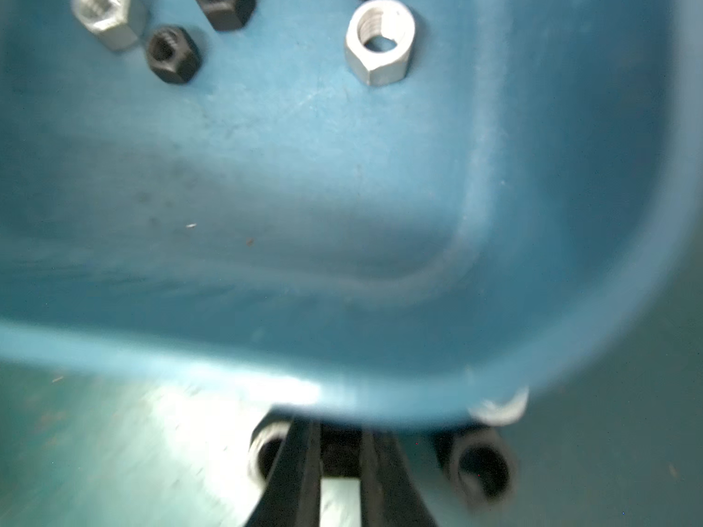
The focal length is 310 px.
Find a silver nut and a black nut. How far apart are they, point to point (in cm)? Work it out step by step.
Silver nut: at (381, 19), depth ≈ 11.7 cm
Black nut: at (171, 54), depth ≈ 13.1 cm
Gap across the image ≈ 8.7 cm
Depth gap = 13.1 - 11.7 = 1.4 cm
Total distance = √(gap across the image² + depth gap²) = √(8.7² + 1.4²) = 8.8 cm
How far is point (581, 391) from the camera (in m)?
0.105
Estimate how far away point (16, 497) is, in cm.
12.1
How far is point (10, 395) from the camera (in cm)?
12.7
